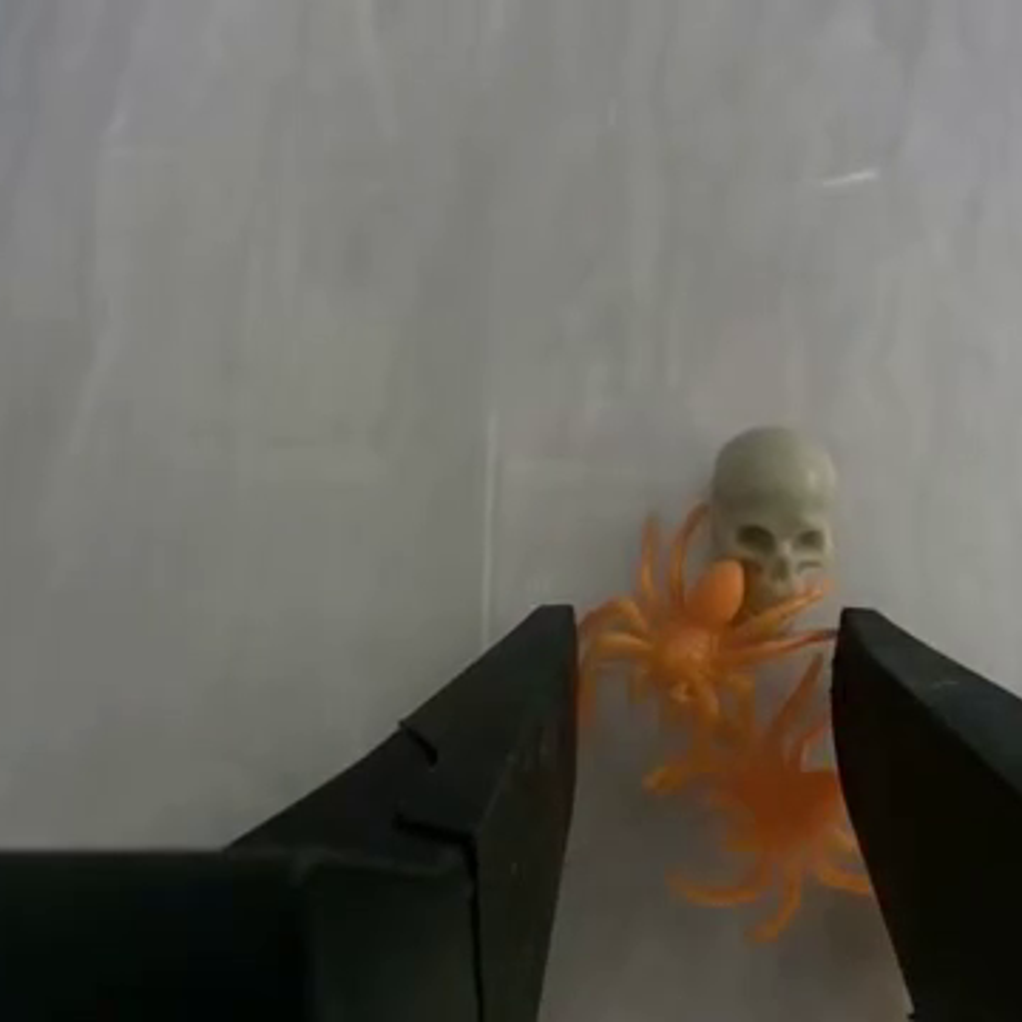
**Question:** Between the orange spider at pixel (x=694, y=631) and the small grey skull at pixel (x=773, y=506), what's the distance in cm? No need to be exact. Tell me briefly.
**Answer:** approx 2 centimeters

**Question:** Tell me the distance from the viewpoint to the small grey skull at pixel (x=773, y=506). In cm, please. No need to be exact. Answer in a sentence.
**Answer:** The small grey skull at pixel (x=773, y=506) sits about 12 centimeters away.

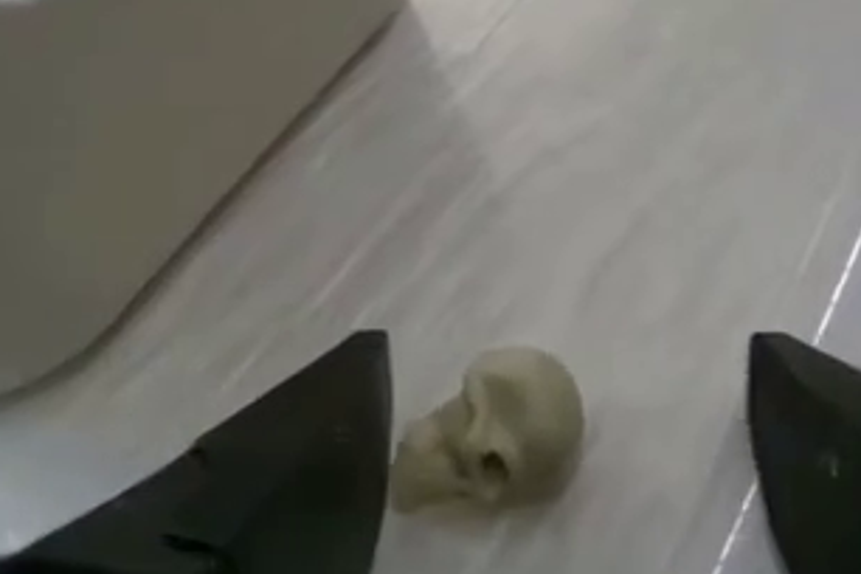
**Question:** Tell me the distance from the viewpoint to the tiny tan skull at pixel (x=496, y=434). In cm, please. No need to be exact. Answer in a sentence.
**Answer:** The tiny tan skull at pixel (x=496, y=434) sits about 10 centimeters away.

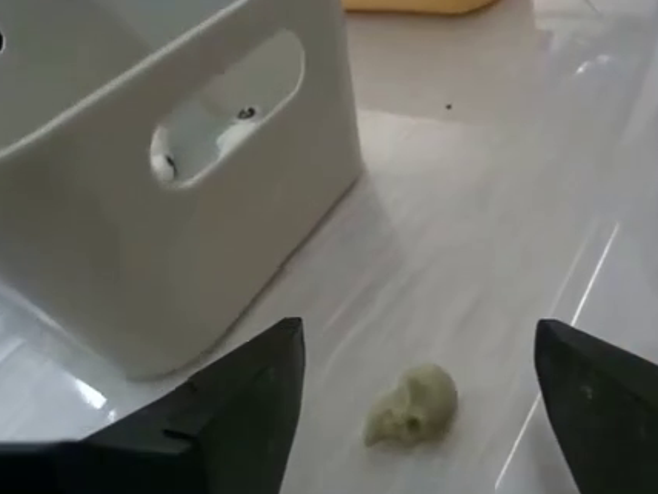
**Question:** Tell me the distance from the viewpoint to the grey tray at pixel (x=112, y=203). In cm, please. No need to be exact. Answer in a sentence.
**Answer:** The grey tray at pixel (x=112, y=203) sits about 11 centimeters away.

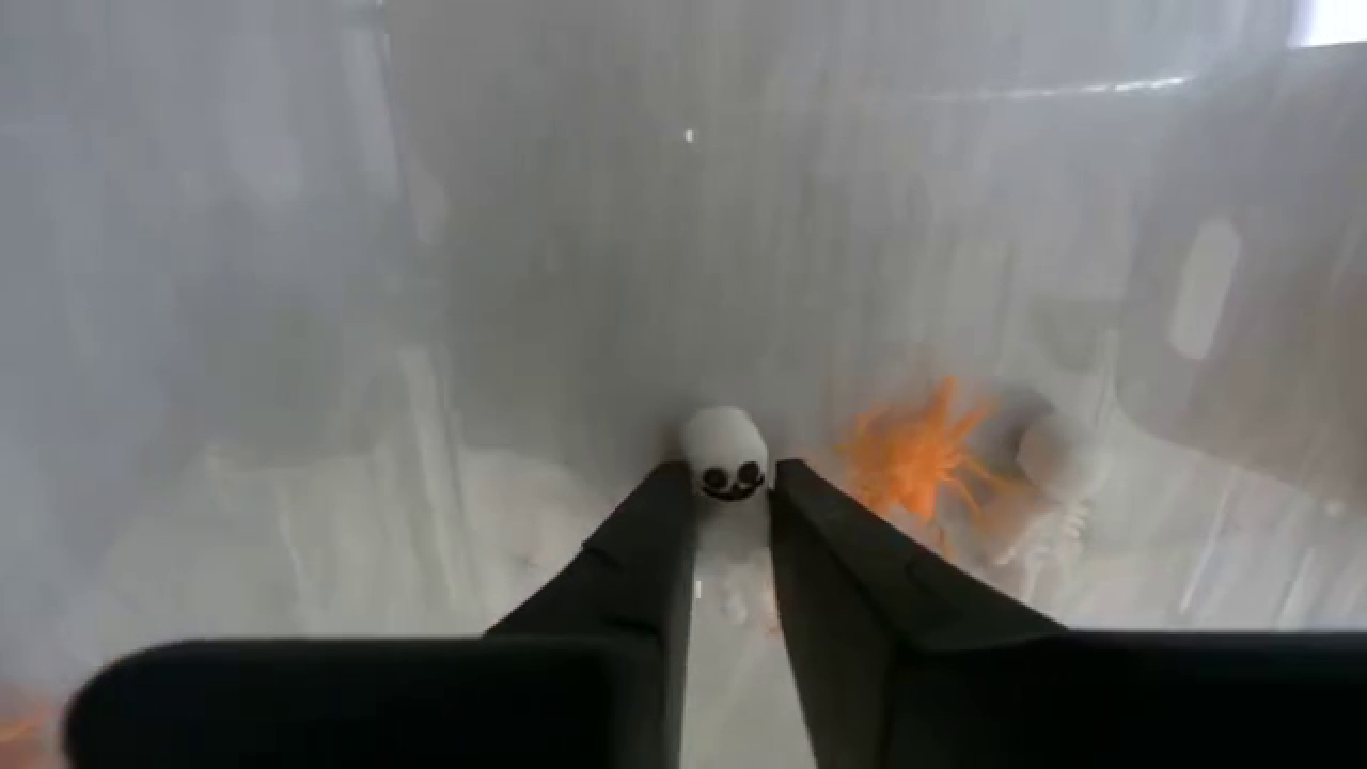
**Question:** Tell me the distance from the viewpoint to the orange spider at pixel (x=923, y=453). In cm, please. No need to be exact. Answer in a sentence.
**Answer:** The orange spider at pixel (x=923, y=453) sits about 11 centimeters away.

